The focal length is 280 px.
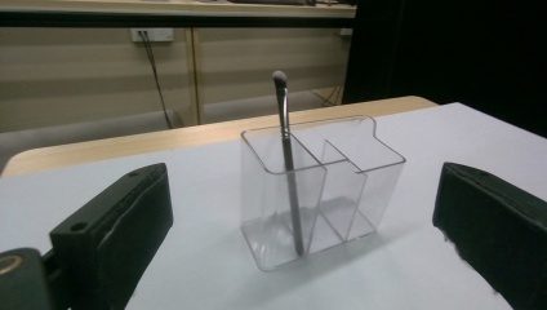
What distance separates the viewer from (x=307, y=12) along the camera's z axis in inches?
53.14

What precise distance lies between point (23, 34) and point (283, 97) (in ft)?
4.26

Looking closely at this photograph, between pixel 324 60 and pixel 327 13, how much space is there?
0.42 meters

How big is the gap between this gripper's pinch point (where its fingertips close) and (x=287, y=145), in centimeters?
11.5

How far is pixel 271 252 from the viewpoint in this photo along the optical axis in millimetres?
220

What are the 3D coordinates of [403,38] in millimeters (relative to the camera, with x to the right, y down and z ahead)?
(632, -564, 1346)

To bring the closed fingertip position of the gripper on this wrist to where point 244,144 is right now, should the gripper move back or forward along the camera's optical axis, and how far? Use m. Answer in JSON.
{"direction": "forward", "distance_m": 0.095}

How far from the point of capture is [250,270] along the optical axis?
22.9 cm

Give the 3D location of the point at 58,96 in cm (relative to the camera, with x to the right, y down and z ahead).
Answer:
(-90.6, -24.6, 117.2)

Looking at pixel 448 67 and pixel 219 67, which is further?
pixel 219 67

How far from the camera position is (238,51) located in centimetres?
146.4

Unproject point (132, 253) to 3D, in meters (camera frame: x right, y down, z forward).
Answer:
(-0.034, 0.024, 0.068)

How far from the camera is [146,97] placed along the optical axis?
1.34 m

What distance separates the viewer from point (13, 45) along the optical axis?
103.5 cm

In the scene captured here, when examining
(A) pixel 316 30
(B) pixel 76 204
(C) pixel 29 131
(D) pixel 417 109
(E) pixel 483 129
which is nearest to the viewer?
(B) pixel 76 204

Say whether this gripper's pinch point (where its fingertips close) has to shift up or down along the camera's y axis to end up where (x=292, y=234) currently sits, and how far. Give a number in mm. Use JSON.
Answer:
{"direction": "down", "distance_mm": 55}

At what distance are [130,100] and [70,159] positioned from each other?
3.472 feet

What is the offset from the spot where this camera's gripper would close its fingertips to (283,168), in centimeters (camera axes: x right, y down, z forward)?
(-0.2, 0.5, 12.3)

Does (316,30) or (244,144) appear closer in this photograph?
(244,144)

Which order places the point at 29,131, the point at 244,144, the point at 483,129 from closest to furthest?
the point at 244,144, the point at 483,129, the point at 29,131

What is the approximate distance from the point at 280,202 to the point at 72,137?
153.4cm

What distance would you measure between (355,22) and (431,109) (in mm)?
857

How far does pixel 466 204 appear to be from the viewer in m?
0.08

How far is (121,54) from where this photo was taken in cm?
120.4

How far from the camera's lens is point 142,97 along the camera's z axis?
133.7cm

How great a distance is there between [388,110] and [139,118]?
126.3 centimetres

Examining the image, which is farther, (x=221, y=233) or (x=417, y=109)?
(x=417, y=109)
